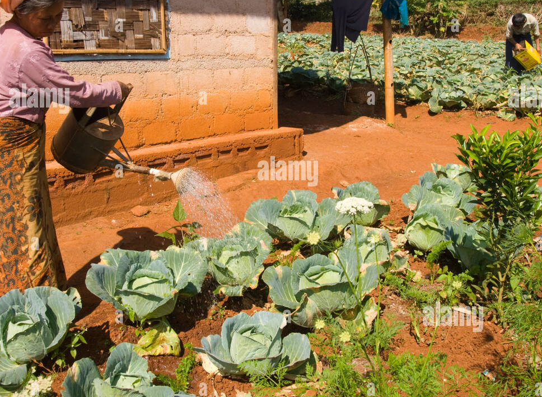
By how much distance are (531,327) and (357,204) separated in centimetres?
125

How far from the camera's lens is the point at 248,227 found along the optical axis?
362 centimetres

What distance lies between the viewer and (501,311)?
2982 mm

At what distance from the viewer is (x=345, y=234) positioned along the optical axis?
13.6ft

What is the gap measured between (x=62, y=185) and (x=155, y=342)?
209 cm

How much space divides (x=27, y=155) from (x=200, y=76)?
9.02ft

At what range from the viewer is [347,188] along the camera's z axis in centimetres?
429

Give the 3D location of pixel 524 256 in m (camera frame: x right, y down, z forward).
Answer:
(1.71, 0.39, 3.42)

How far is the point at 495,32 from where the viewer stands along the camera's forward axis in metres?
26.2

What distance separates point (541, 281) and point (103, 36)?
392cm

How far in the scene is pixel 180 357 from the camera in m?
2.93

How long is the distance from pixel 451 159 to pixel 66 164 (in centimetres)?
546

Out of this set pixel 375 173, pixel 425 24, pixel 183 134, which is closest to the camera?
pixel 183 134

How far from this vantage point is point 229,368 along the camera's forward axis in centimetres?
248

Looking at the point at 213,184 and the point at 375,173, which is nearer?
the point at 213,184

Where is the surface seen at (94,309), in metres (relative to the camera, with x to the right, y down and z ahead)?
(-1.16, 0.73, 3.43)

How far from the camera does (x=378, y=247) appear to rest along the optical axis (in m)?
3.38

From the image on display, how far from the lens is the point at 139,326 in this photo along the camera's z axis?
10.3ft

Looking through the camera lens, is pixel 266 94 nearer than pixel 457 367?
No

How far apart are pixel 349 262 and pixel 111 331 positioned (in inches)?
58.3

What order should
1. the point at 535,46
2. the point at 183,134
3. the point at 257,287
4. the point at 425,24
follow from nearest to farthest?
the point at 257,287 < the point at 183,134 < the point at 535,46 < the point at 425,24

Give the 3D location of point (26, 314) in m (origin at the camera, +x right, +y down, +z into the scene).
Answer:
(-1.18, 0.56, 2.53)

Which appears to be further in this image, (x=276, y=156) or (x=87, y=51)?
(x=276, y=156)
